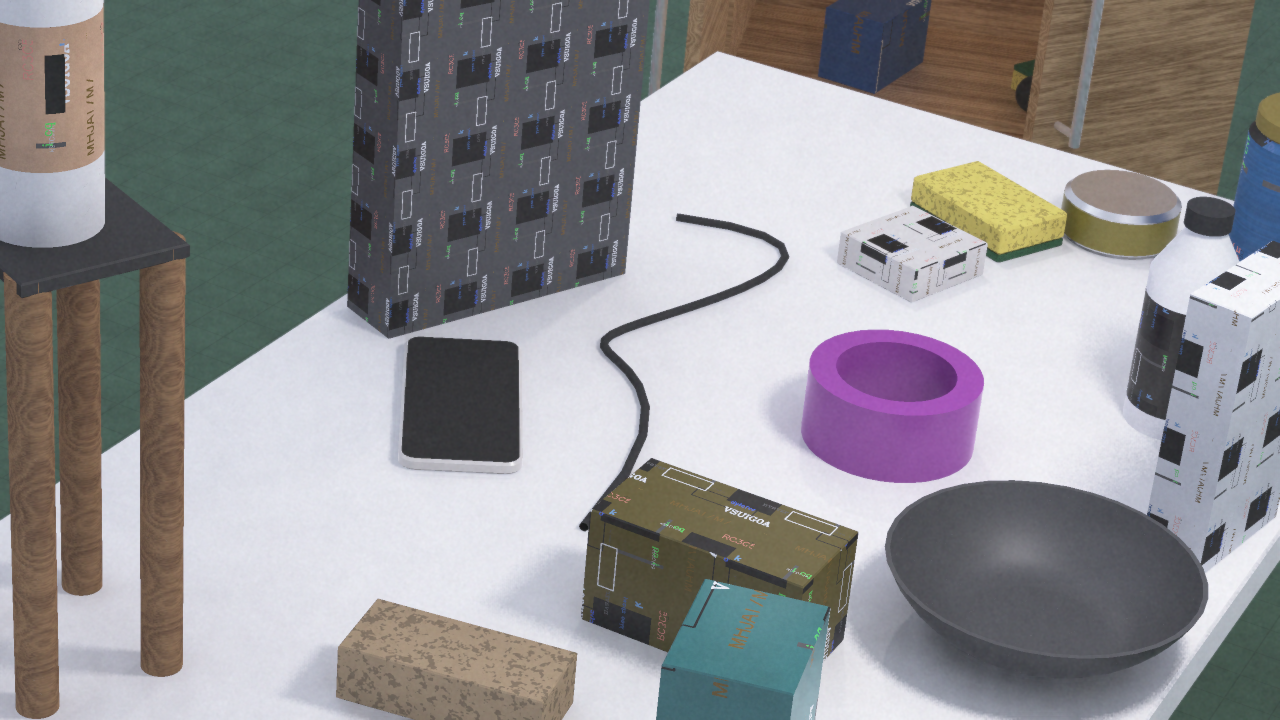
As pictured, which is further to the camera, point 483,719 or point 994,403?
point 994,403

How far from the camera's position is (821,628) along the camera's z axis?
139.2 cm

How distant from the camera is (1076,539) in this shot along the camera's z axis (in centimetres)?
168.3

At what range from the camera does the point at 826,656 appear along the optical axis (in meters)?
1.59

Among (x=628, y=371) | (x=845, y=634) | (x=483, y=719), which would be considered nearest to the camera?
(x=483, y=719)

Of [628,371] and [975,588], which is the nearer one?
[975,588]

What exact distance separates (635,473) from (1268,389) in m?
0.38

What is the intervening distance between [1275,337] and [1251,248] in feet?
1.20

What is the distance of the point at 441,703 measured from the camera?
1499 millimetres

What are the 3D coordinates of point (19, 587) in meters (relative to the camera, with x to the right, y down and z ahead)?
(-0.313, 0.115, 1.448)

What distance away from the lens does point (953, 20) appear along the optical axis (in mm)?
3240

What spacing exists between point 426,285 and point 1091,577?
1.580 feet

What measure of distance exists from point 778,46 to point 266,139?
1331 millimetres

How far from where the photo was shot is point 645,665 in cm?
157.2

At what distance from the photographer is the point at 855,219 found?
2.09 metres

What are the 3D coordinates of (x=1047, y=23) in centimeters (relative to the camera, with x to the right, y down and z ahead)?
(39.5, -32.6, 278.6)

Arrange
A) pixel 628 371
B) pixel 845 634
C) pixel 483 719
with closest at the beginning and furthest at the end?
pixel 483 719, pixel 845 634, pixel 628 371

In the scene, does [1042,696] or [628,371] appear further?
[628,371]

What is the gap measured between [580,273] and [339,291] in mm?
1966

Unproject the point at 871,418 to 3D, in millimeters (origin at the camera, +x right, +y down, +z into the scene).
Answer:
(141, 36, 1746)

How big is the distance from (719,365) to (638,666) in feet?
1.15

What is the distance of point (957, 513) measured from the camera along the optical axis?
167.8 centimetres

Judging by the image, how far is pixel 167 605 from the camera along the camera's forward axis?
1505mm
